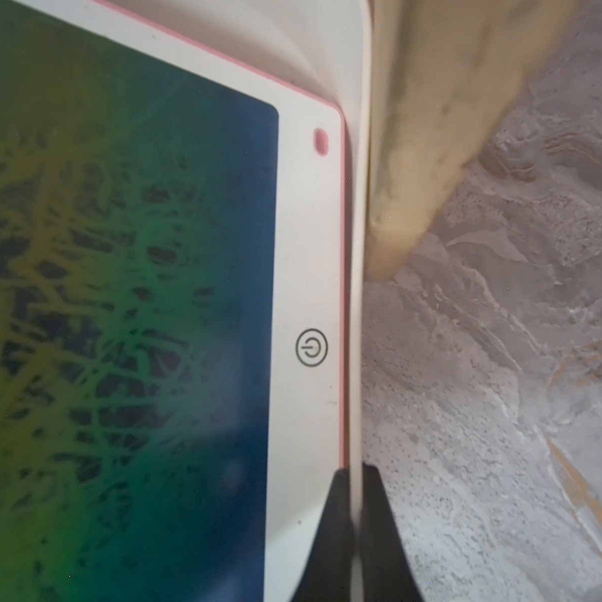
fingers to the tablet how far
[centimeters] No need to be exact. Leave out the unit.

10

